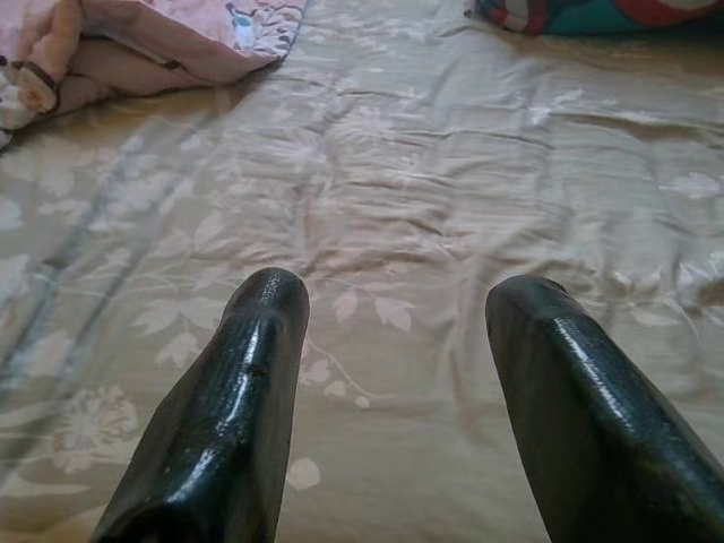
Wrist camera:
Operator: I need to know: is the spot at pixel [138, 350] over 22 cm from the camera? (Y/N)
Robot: Y
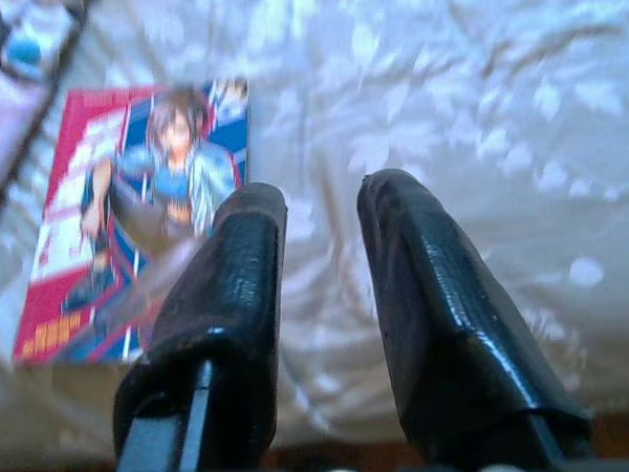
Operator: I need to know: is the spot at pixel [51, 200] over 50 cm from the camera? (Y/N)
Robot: N
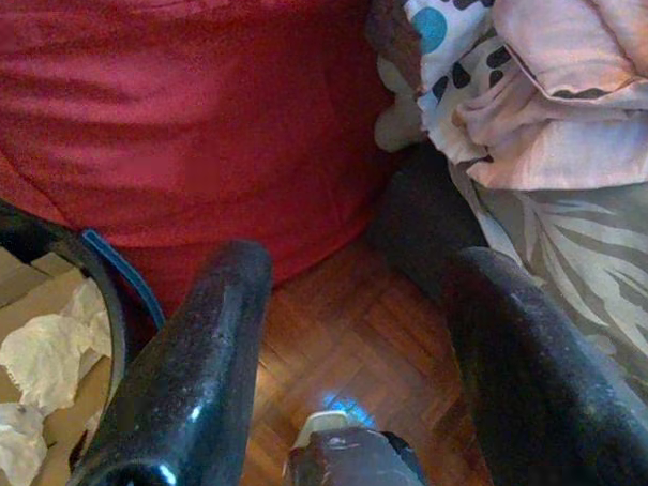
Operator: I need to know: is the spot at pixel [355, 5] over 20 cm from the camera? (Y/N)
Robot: Y
